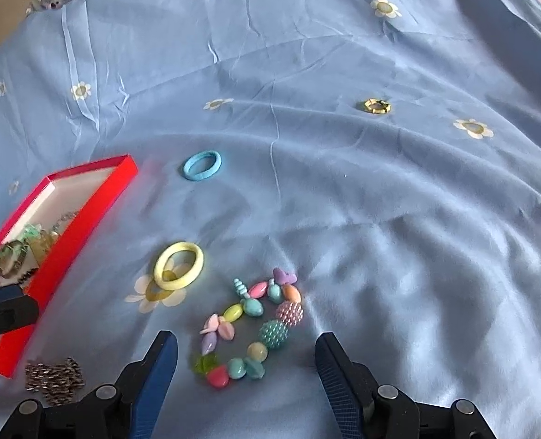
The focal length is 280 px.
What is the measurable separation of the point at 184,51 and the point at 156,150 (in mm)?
254

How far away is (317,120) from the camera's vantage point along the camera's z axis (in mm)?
263

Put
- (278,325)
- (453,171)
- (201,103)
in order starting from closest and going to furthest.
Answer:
(278,325) → (453,171) → (201,103)

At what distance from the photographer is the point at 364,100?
11.97 inches

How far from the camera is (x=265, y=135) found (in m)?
0.272

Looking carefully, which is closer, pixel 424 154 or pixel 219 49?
pixel 424 154

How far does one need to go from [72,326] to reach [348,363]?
7.47 inches

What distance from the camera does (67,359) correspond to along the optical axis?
137mm

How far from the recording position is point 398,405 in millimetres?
62

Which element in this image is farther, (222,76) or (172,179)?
(222,76)

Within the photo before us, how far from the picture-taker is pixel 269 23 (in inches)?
15.92

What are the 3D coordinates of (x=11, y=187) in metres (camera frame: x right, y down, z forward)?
(-0.659, -0.117, 0.506)

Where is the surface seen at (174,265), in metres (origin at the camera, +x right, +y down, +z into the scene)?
(-0.066, 0.031, 0.185)

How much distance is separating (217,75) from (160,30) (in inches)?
6.91

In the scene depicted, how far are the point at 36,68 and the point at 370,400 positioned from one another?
2.544 ft

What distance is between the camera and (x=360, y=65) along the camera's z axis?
0.359 metres

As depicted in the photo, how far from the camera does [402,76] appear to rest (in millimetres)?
334

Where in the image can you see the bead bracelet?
[250, 329]
